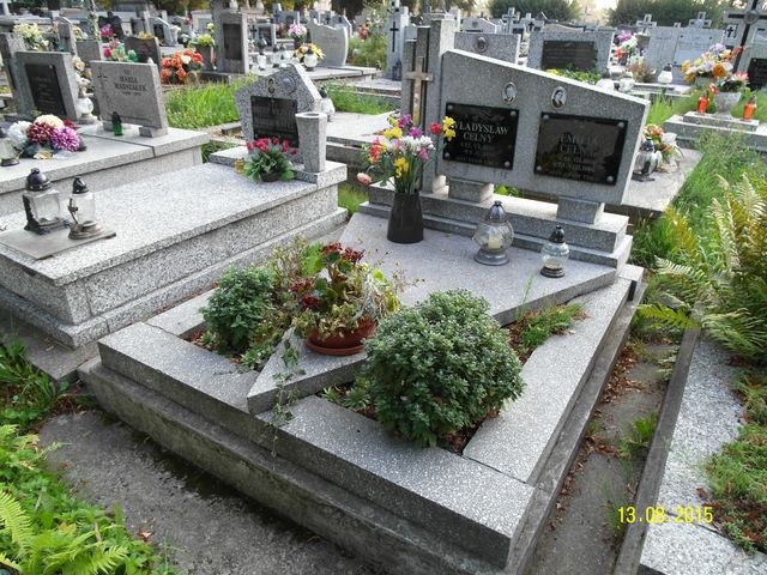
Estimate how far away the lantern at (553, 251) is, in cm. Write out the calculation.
Edge pixels: (560, 225), (549, 278)
Actual size ≈ 25.6 cm
Size in the image = √((560 - 549)² + (278 - 225)²) = 54 px
Focal length ≈ 530 px
Depth = focal length · actual size / size in the image = 530 · 25.6 / 54 = 251.3 cm
